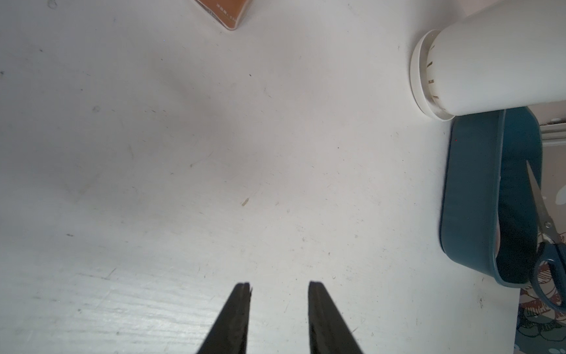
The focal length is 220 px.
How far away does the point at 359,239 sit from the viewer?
0.254 m

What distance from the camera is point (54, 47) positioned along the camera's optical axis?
0.126 meters

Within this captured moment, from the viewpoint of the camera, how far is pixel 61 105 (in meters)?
0.129

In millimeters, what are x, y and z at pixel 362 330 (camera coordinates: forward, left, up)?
(259, -90, -162)

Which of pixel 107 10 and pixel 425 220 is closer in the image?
pixel 107 10

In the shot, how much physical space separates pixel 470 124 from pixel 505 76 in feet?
0.319

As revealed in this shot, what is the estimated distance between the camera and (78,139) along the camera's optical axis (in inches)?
5.25

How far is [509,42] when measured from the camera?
9.00 inches

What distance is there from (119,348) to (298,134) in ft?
0.652

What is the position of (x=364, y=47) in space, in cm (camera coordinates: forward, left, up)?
(25.5, -9.6, 14.3)

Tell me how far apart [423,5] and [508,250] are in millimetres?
375

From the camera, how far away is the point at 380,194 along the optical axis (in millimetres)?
272

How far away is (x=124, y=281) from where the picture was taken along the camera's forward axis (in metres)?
0.147

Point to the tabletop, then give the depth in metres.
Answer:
[140, 144], 0.149 metres

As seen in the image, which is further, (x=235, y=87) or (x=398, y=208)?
(x=398, y=208)

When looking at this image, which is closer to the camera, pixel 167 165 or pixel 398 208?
pixel 167 165

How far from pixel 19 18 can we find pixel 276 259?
22.6cm

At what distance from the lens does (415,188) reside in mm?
308
